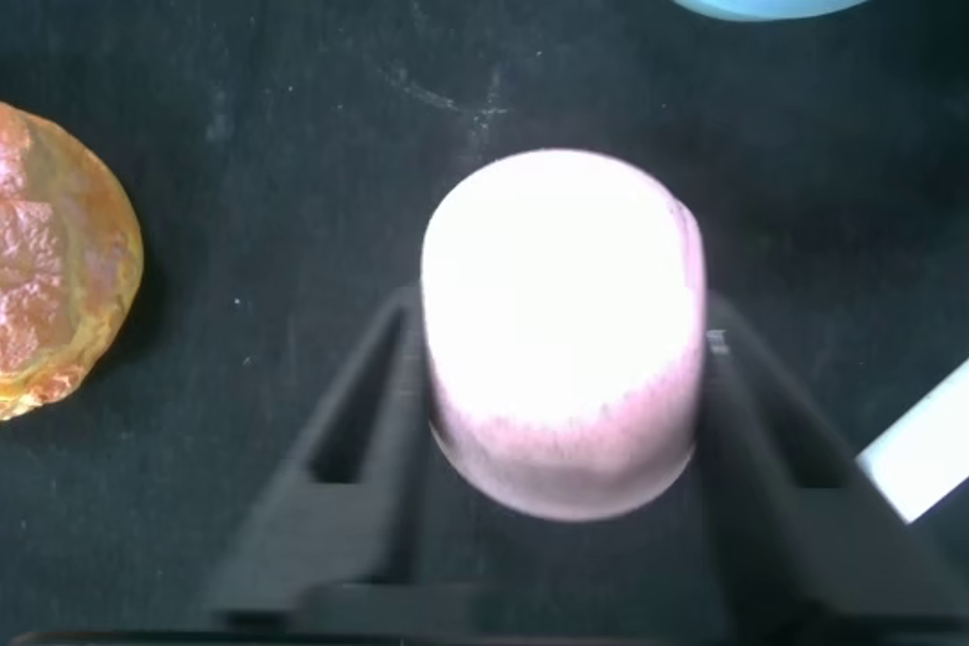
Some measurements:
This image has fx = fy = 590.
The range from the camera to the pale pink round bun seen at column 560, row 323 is 9.1 cm.
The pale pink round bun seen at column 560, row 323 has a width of 4.7 cm.
